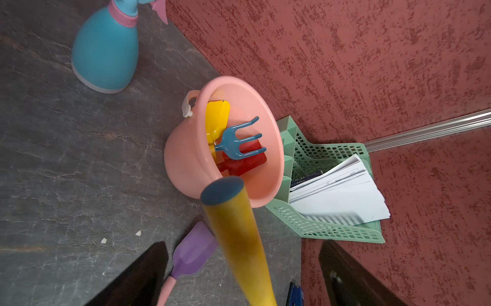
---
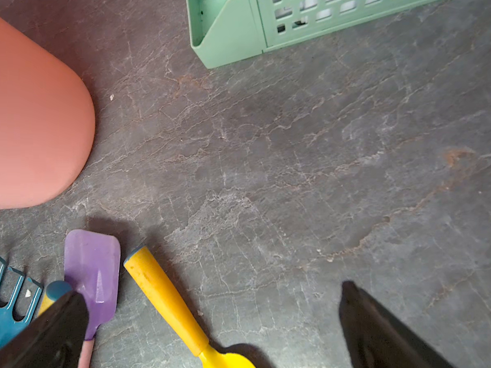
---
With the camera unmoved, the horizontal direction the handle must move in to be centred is right.
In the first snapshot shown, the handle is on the left.
